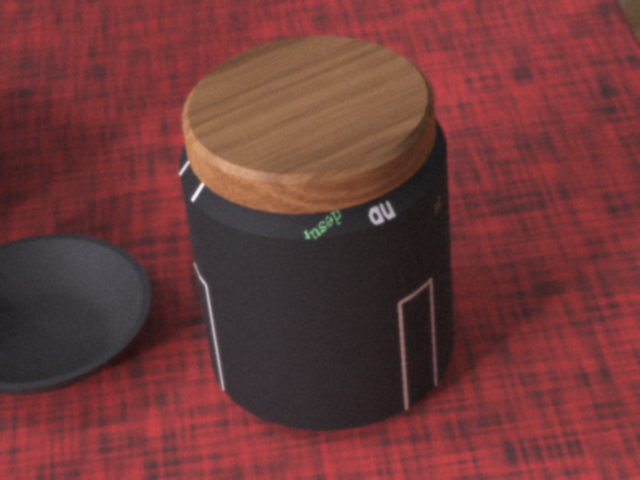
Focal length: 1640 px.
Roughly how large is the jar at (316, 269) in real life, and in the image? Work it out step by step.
Actual size ≈ 12.9 cm
Endpoints: (308, 36), (323, 430)
Apparent size = sqrt((323 - 308)^2 + (430 - 36)^2) = 394 px
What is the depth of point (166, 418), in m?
0.557
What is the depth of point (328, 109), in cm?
50.2
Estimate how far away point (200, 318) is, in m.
0.595
